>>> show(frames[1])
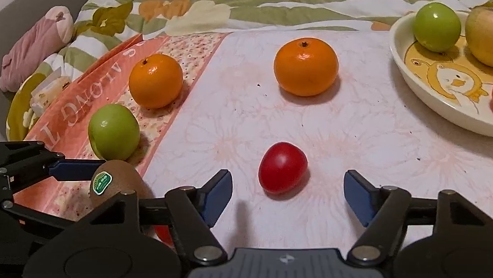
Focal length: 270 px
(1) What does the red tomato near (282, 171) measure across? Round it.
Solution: 3 cm
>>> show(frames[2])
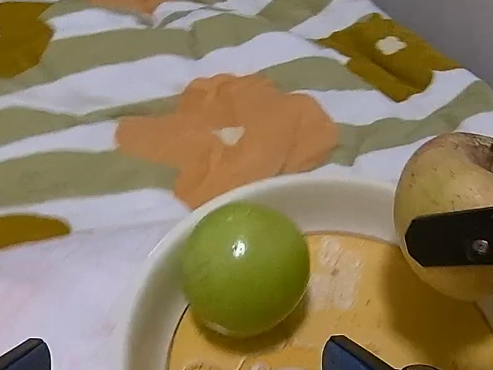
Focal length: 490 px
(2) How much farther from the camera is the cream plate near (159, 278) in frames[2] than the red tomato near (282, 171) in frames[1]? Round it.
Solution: 4 cm
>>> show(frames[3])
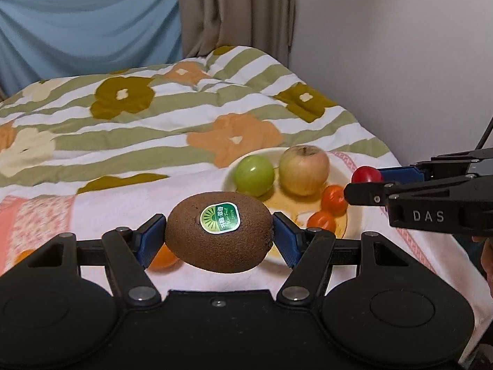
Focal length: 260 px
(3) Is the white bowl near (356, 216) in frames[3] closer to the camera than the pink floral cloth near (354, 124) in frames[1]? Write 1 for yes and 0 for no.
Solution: 0
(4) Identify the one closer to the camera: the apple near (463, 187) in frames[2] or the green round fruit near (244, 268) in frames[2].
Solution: the apple
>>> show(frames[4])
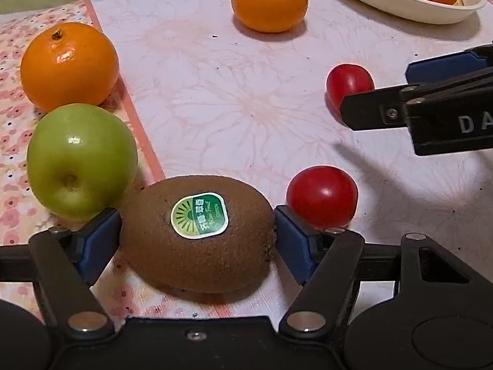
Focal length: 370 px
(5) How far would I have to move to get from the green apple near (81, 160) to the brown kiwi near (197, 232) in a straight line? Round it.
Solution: 6 cm
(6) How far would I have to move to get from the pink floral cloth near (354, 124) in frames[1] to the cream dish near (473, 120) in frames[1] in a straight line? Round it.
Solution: 10 cm
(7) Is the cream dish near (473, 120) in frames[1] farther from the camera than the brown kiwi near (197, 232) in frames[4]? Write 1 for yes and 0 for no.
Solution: 1
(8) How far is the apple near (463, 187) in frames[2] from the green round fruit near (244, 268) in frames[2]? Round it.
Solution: 9 cm
